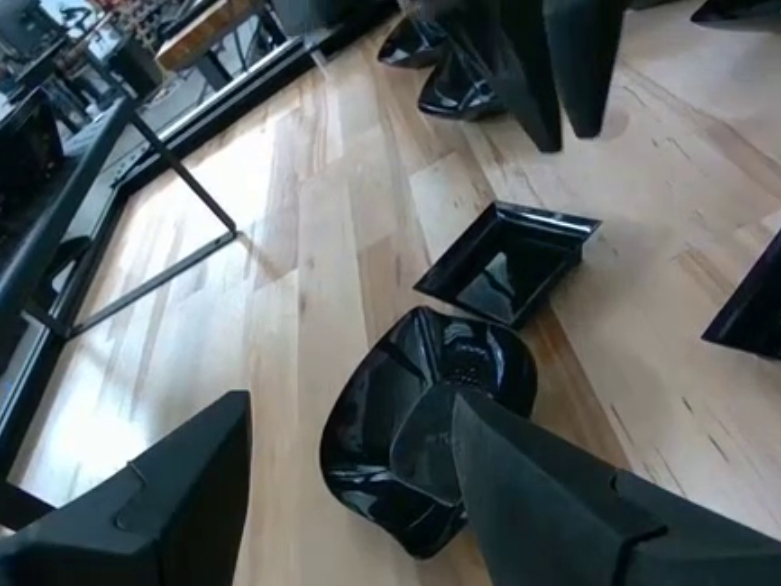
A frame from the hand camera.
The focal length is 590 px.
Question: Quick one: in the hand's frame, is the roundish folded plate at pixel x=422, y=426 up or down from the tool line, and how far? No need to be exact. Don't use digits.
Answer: sixty-two millimetres down

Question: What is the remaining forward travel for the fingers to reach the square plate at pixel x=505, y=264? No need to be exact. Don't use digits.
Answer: one hundred seventy-two millimetres

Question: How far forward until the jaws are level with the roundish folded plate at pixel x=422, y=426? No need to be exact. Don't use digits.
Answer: one hundred eight millimetres

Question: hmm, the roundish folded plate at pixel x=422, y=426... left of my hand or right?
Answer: right

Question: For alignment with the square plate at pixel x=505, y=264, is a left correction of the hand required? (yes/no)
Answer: no

